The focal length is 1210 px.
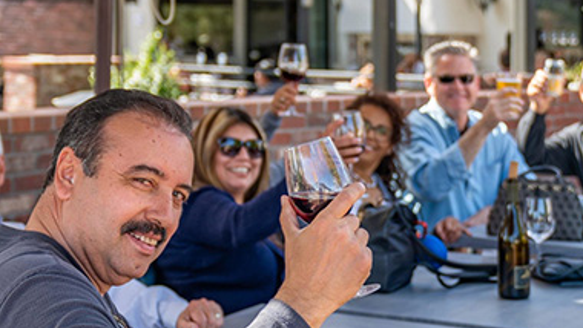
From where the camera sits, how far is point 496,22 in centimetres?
1665

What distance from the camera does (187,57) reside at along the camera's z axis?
19.7 meters

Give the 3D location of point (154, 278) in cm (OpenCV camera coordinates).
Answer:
(-39, 33, 351)

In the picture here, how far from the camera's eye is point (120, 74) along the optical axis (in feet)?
15.0

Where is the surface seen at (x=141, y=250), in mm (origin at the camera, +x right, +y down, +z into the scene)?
(-203, 119, 1677)

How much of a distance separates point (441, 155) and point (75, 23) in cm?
1587

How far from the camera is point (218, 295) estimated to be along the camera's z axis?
11.6ft

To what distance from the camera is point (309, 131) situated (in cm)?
616

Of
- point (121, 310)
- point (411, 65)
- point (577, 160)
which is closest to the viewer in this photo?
point (121, 310)

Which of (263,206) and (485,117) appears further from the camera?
(485,117)

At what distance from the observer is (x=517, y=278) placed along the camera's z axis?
3270 millimetres

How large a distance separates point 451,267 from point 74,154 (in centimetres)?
203

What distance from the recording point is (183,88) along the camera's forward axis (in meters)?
12.0

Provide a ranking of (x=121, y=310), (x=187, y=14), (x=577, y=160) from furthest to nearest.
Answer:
(x=187, y=14)
(x=577, y=160)
(x=121, y=310)

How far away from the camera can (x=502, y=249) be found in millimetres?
3351

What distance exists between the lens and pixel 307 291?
144 cm

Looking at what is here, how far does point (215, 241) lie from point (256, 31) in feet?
52.7

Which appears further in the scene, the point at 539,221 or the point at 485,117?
the point at 485,117

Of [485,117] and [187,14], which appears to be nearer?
[485,117]

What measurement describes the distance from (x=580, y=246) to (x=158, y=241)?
2.62m

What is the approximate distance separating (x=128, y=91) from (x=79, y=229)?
0.76 feet

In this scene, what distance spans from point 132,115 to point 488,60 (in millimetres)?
15623

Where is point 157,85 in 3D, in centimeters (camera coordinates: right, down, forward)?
(-109, -64, 1012)
